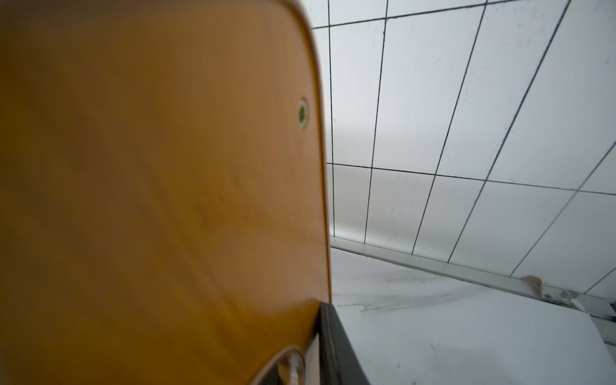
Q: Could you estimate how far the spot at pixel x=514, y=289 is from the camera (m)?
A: approx. 0.301 m
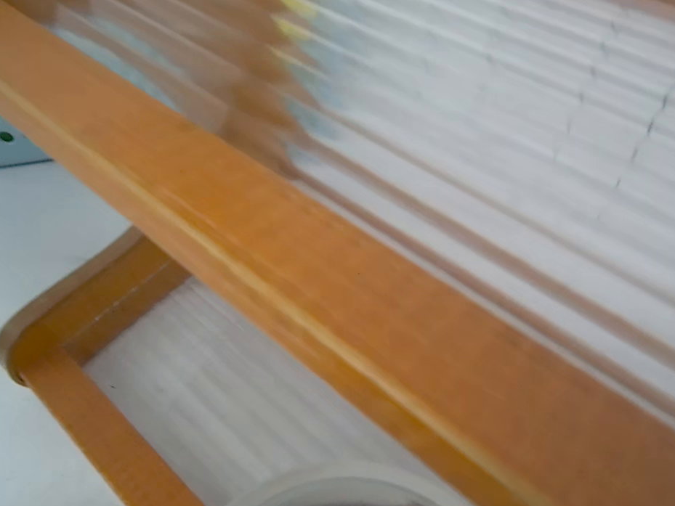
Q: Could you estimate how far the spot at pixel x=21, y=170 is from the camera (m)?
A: approx. 0.344 m
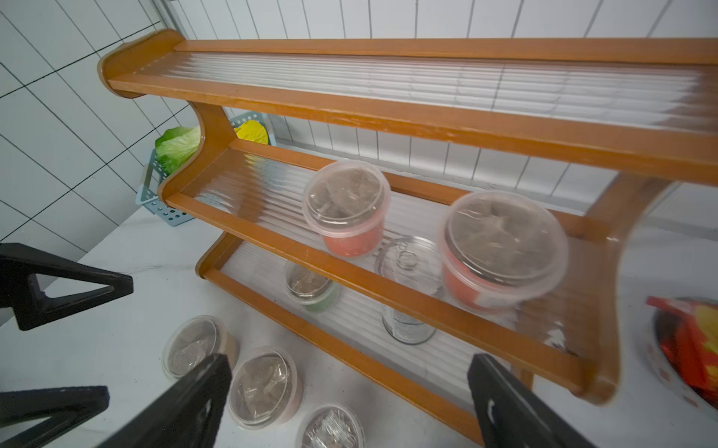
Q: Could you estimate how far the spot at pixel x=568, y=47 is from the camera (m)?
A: approx. 0.154 m
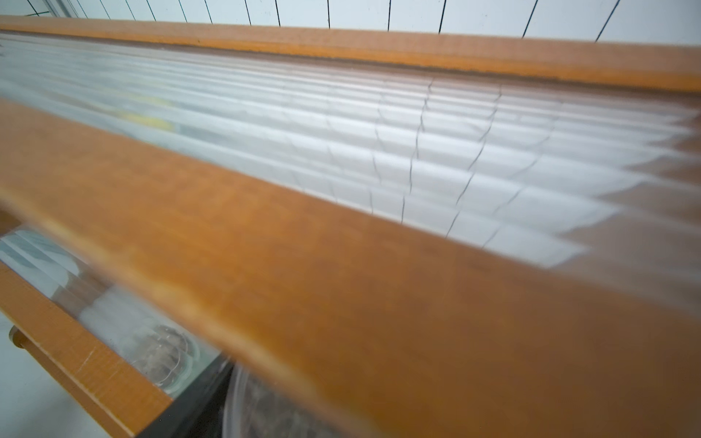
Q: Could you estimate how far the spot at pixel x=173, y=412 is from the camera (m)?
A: approx. 0.063 m
